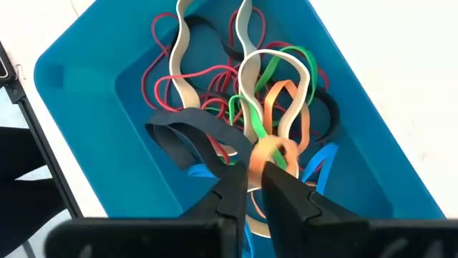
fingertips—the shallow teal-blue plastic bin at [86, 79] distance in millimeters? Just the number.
177
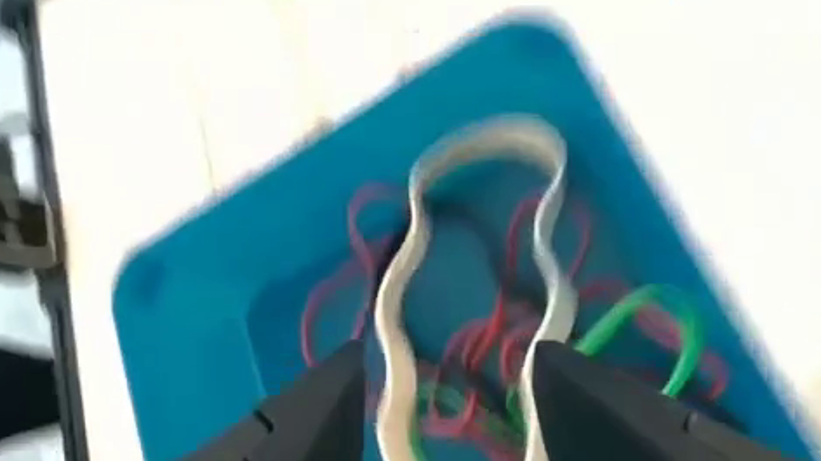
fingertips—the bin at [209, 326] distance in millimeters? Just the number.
163
